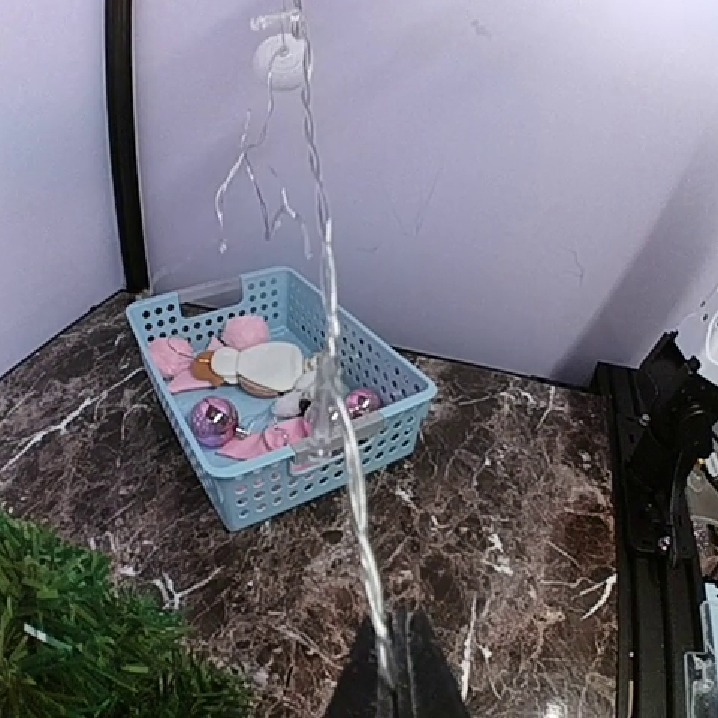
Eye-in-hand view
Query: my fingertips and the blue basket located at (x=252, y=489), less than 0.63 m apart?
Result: yes
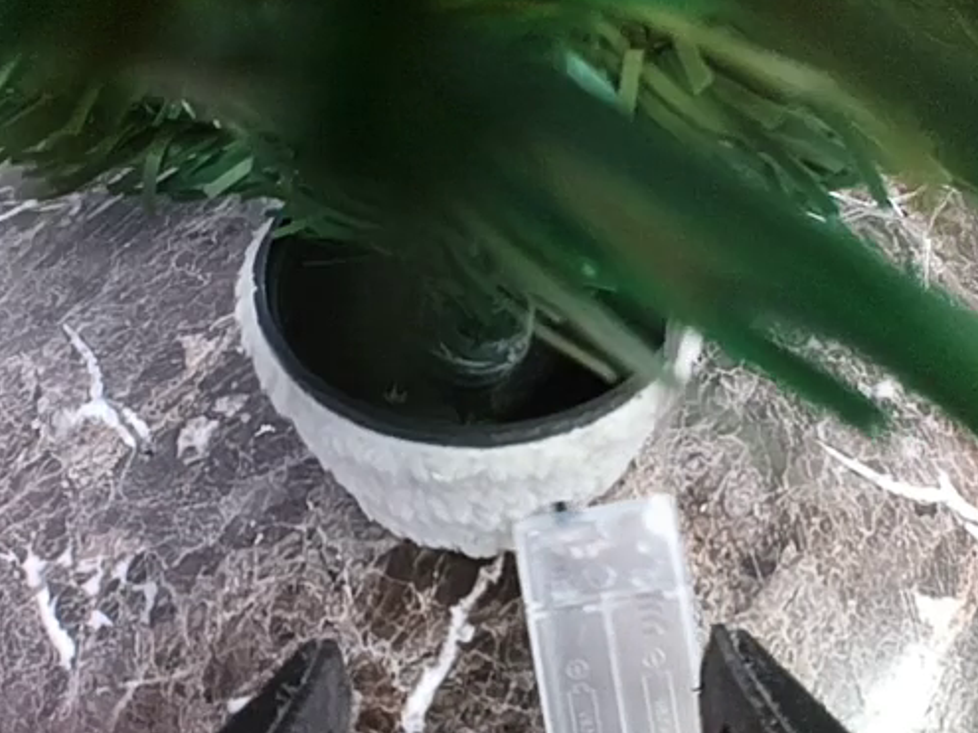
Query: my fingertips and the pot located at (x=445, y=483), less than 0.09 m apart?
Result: yes
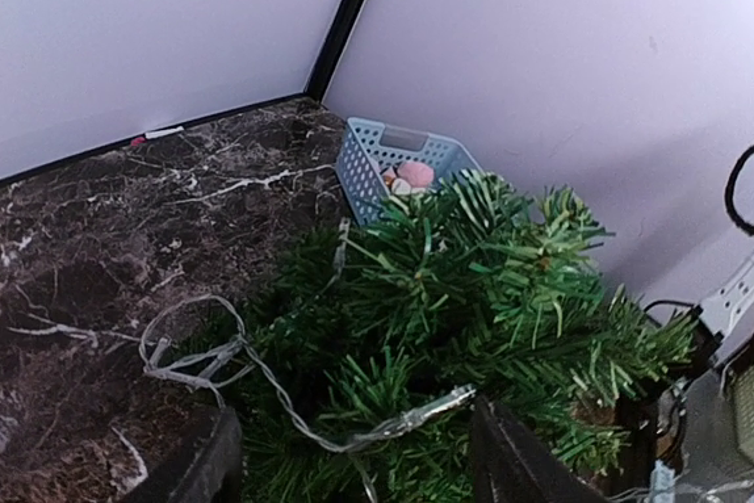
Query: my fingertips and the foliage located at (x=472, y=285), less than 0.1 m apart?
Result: yes
